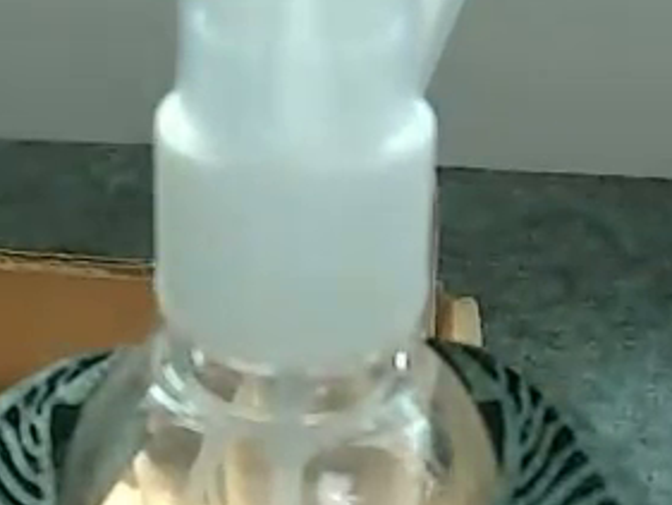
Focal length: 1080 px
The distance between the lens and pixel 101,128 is 0.377 m.
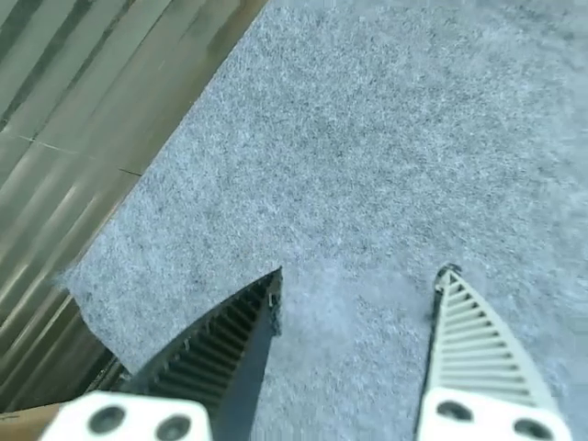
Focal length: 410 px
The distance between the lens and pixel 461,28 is 0.210 m.
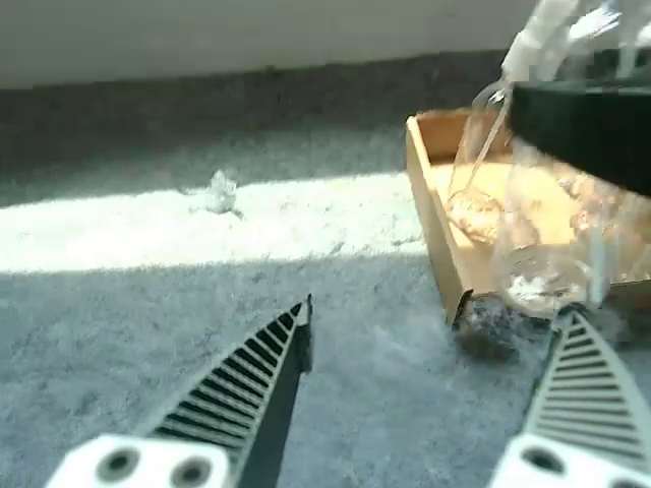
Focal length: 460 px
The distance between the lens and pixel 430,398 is 0.255 m.
